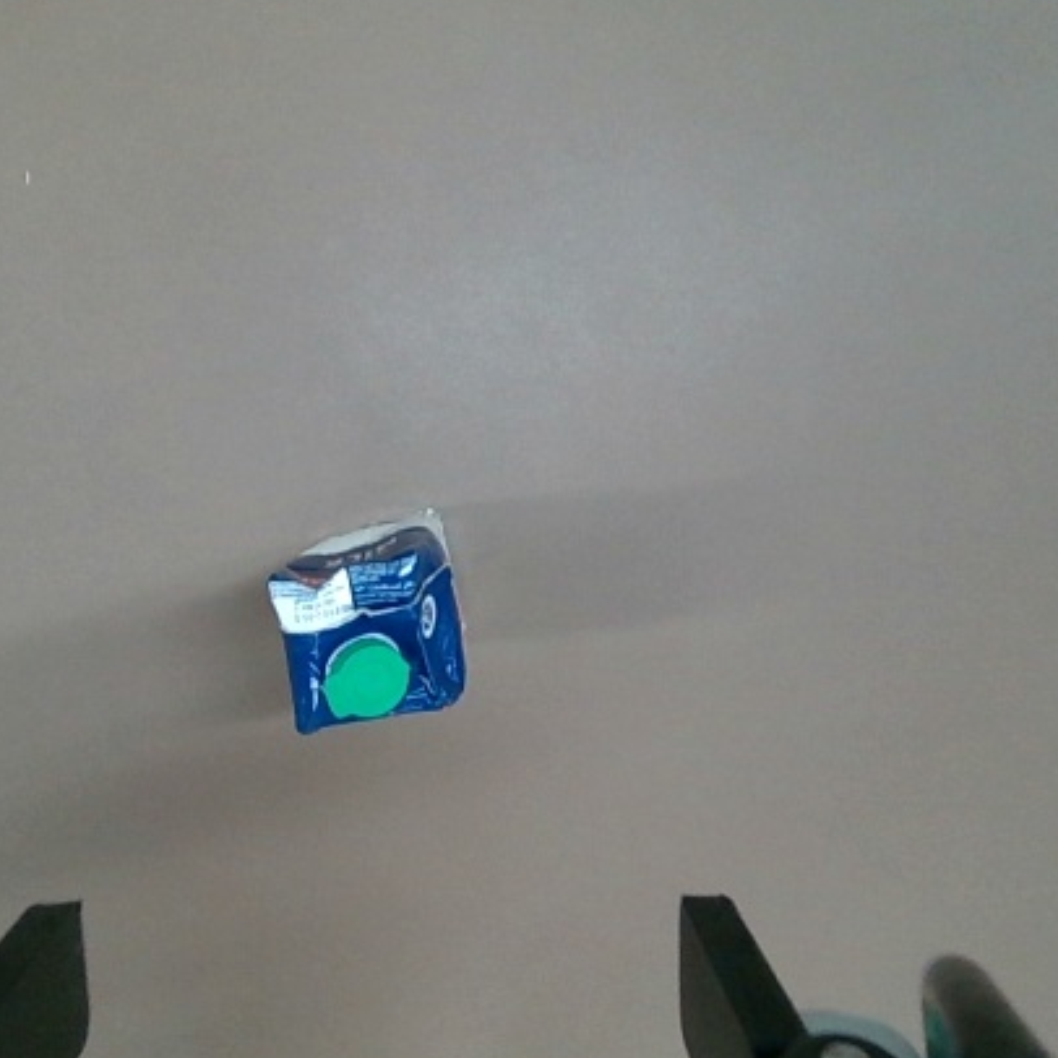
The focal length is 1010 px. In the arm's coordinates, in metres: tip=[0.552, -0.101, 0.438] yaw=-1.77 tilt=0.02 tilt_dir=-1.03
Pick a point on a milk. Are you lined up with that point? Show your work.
Milk: pixel (368, 652)
Spot straight below the gripper: (406, 635)
Error right in the picture: about -0.014 m
Error up in the picture: about -0.006 m
Picture right, in the arm's axes = (cos(yaw), sin(yaw)) = (cos(-1.77), sin(-1.77)) = (-0.198, -0.980)
Picture up, in the arm's axes = (-sin(yaw), cos(yaw)) = (0.980, -0.198)
Move = error right * picture right + error up * picture up = -0.014 * (-0.198, -0.980) + (-0.006) * (0.980, -0.198) = (-0.003, 0.015) m
Goal = tip + move = (0.552, -0.101) + (-0.003, 0.015) = (0.549, -0.086) m
Distance to move = sqrt((-0.003)^2 + 0.015^2) = 0.015 m
Lined up (within 0.02 m)? 0.015 < 0.02, so yes
